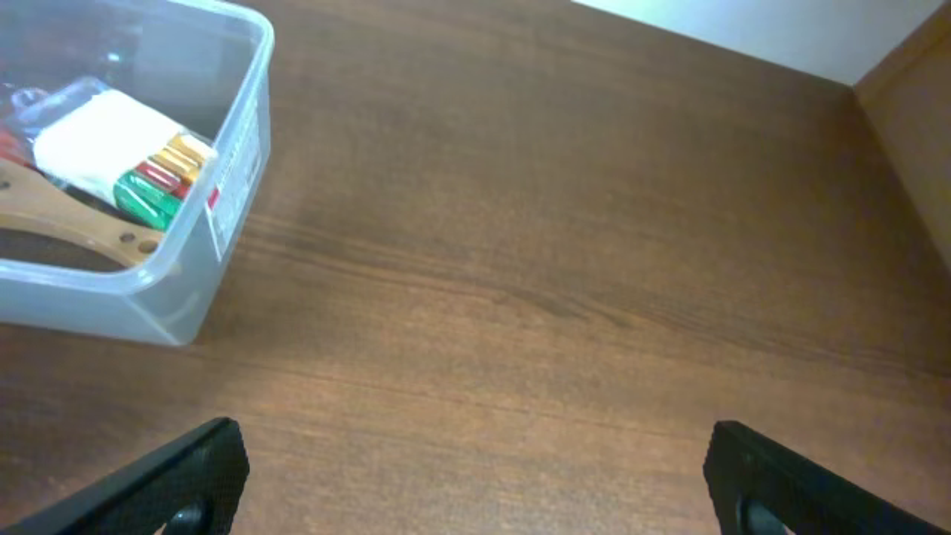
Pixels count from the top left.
Ignoring sideways offset, the wooden handle is ahead of the fingertips along the approach axis by 18.9 cm.
To reach the wooden handle, the hand has to go left.
